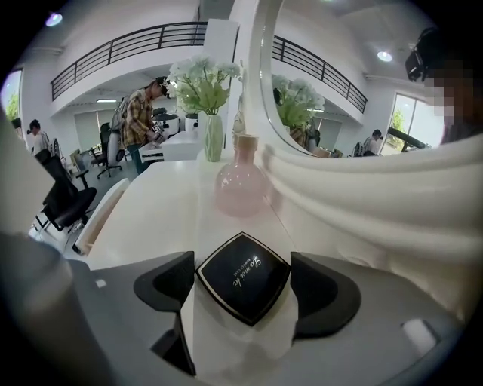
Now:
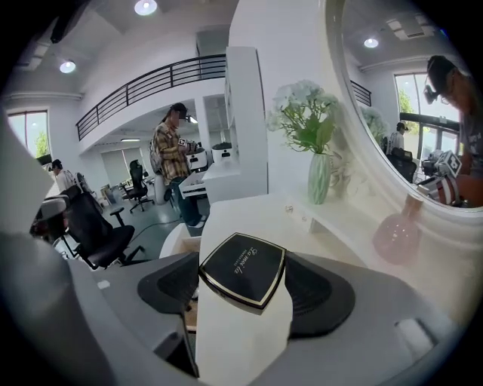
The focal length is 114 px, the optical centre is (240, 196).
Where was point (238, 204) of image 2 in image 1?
[171, 164]
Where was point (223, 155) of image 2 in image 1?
[194, 125]
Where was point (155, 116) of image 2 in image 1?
[136, 77]
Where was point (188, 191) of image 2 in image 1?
[147, 155]
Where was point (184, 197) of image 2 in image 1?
[143, 160]
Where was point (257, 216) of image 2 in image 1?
[178, 173]
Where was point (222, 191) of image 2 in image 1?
[178, 157]
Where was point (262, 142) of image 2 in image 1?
[222, 114]
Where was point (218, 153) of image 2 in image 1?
[190, 122]
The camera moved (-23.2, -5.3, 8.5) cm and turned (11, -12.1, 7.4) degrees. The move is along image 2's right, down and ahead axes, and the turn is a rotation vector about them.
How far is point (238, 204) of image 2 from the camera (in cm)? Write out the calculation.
In image 1: (171, 164)
Lens distortion: too large to triangulate
Depth ≈ 51.7 cm
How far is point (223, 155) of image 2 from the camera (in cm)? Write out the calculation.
In image 1: (194, 125)
Lens distortion: too large to triangulate
Depth ≈ 226.2 cm
